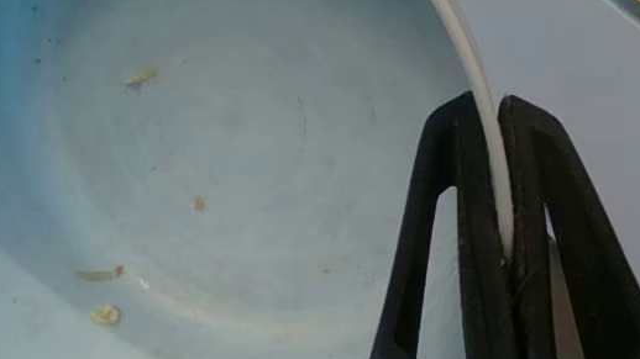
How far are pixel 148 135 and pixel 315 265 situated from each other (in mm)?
46

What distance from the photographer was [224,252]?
0.186 metres

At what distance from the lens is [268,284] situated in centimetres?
18.4

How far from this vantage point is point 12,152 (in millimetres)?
177

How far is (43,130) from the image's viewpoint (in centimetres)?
17.8

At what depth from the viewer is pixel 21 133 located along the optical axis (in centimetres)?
17.7

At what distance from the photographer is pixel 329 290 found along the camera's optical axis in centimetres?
17.9

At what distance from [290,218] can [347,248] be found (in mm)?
15

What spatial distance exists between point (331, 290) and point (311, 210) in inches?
0.72

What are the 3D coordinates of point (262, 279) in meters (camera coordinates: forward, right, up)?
(0.184, -0.012, -0.022)

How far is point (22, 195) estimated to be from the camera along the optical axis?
7.07 inches

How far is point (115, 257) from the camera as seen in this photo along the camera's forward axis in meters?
0.186

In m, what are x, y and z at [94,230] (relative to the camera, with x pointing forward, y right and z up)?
(0.185, -0.049, -0.011)

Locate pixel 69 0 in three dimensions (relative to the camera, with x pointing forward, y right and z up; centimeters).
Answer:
(16.7, -5.0, 3.6)

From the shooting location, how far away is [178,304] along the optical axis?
187mm
